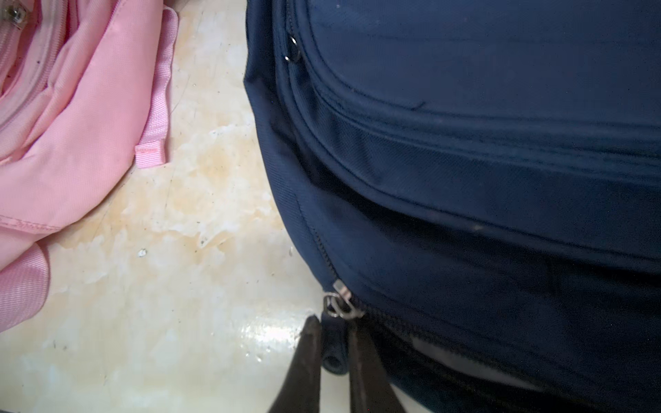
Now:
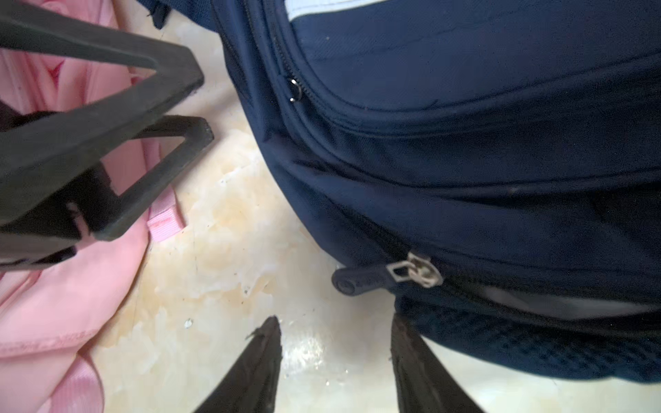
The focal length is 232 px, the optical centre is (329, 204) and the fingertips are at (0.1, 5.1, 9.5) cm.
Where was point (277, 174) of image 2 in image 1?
[260, 141]
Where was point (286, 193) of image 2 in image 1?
[265, 163]
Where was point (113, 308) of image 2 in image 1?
[80, 214]
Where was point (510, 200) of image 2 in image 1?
[468, 238]
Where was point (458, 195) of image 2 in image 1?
[420, 216]
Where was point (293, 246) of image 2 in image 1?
[258, 215]
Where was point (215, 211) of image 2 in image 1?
[199, 157]
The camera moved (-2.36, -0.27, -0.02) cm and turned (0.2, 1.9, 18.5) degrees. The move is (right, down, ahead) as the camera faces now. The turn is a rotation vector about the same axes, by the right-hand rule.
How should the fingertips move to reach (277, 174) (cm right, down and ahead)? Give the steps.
In image 1: (260, 141)
Lens distortion: small
With the camera's turn undone = (260, 141) rotated by (-0.2, -1.9, -18.5) degrees = (235, 168)
Disparity in x = 235 - 277 = -42 px
Pixels from centre = 235 - 329 = -94 px
Depth = (focal length * move right - pixels from centre * move ahead) / disparity = (232 * (-2.36) - (-94) * (-0.02)) / (-42) = (-547.52 - 1.88) / (-42) = -549.4 / (-42) = 13.1 cm
Right of the camera = (x - centre x) * depth / focal length = (277 - 329) * 13.1 / 232 = -2.9 cm
Down from the camera = (y - centre y) * depth / focal length = (174 - 204) * 13.1 / 232 = -1.7 cm
From the fingertips = (right, down, depth) - fingertips = (-2.9, -1.7, 13.1) - (0.1, 5.1, 9.5) = (-3.0, -6.8, 3.6) cm
Would the fingertips close on that exact spot? no
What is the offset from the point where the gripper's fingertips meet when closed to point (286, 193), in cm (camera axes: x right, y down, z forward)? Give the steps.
In image 1: (265, 163)
Lens distortion: small
With the camera's turn undone = (265, 163) rotated by (-0.2, -1.9, -18.5) degrees = (247, 187)
Disparity in x = 247 - 286 = -39 px
Pixels from centre = 247 - 329 = -82 px
Depth = (focal length * move right - pixels from centre * move ahead) / disparity = (232 * (-2.36) - (-82) * (-0.02)) / (-39) = (-547.52 - 1.64) / (-39) = -549.16 / (-39) = 14.1 cm
Right of the camera = (x - centre x) * depth / focal length = (286 - 329) * 14.1 / 232 = -2.6 cm
Down from the camera = (y - centre y) * depth / focal length = (193 - 204) * 14.1 / 232 = -0.7 cm
From the fingertips = (right, down, depth) - fingertips = (-2.6, -0.7, 14.1) - (0.1, 5.1, 9.5) = (-2.7, -5.8, 4.6) cm
Would the fingertips close on that exact spot? no
